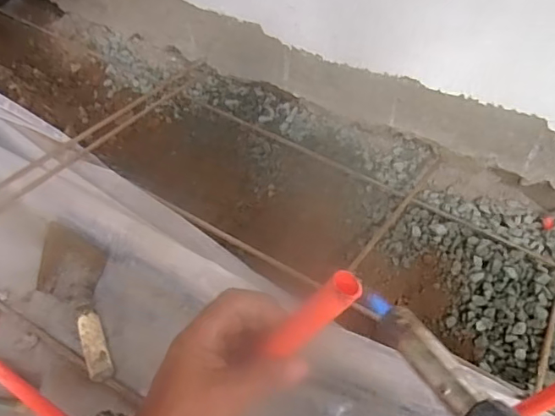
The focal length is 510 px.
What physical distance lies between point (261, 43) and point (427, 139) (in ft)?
1.512

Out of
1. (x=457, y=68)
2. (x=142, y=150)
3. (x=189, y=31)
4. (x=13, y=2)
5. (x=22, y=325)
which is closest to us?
(x=22, y=325)

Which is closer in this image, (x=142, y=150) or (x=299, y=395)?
(x=299, y=395)

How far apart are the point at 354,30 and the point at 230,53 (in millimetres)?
368

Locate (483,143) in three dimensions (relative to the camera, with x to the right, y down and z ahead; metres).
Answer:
(0.439, -0.138, 1.076)

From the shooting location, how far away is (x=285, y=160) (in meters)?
1.116

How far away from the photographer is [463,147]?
43.60 inches

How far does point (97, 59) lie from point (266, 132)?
572 millimetres

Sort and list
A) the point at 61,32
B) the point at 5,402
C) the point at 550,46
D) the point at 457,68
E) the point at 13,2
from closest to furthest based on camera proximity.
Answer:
the point at 5,402, the point at 550,46, the point at 457,68, the point at 61,32, the point at 13,2

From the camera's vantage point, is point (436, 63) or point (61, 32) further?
point (61, 32)

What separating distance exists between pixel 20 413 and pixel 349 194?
687mm

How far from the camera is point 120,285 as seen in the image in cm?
87.1

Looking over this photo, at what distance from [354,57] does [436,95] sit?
0.198 m

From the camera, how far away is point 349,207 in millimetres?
1028

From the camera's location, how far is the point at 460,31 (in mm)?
966

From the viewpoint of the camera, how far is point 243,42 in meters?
1.267

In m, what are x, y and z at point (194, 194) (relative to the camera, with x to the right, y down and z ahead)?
(-0.182, -0.029, 1.103)

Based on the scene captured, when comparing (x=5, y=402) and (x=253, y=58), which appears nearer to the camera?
(x=5, y=402)

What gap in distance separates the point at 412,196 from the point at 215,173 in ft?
1.424

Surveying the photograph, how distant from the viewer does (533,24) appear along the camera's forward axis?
898 mm

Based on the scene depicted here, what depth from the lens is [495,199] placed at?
1091 mm

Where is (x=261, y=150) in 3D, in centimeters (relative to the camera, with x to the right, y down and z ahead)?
(-3.5, -13.0, 113.0)

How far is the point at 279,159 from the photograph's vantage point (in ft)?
3.672
